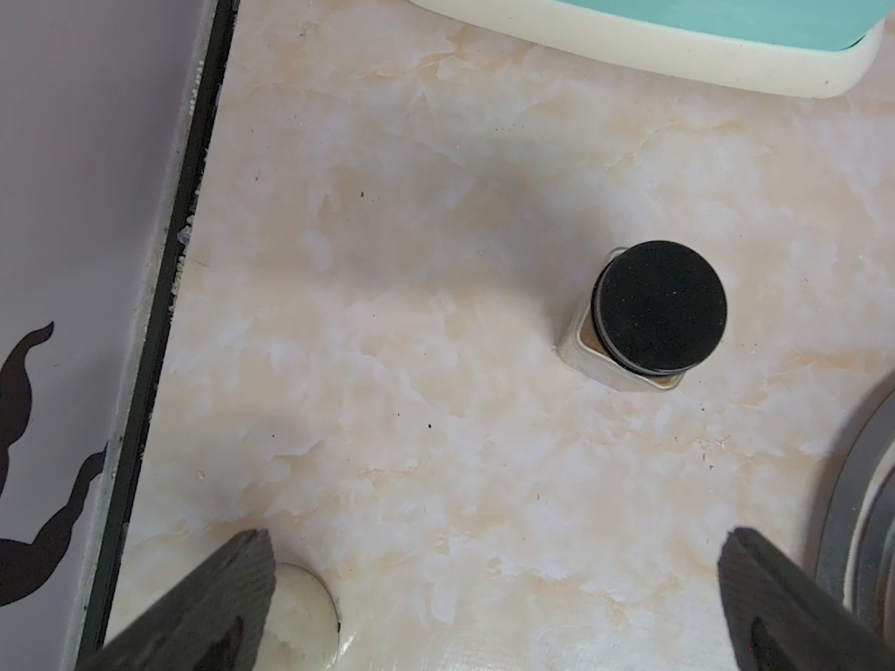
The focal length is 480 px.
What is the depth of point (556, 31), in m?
0.268
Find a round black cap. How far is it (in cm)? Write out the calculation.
Pixel: (658, 307)
Opposite edges: (601, 341), (717, 275)
Apparent size = sqrt((717 - 601)**2 + (341 - 275)**2) = 133 px
Physical size ~ 4.4 cm
Depth = focal length * physical size / apparent size = 480 * 4.4 / 133 = 15.9 cm
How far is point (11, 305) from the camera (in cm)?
23.9
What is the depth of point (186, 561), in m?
0.243
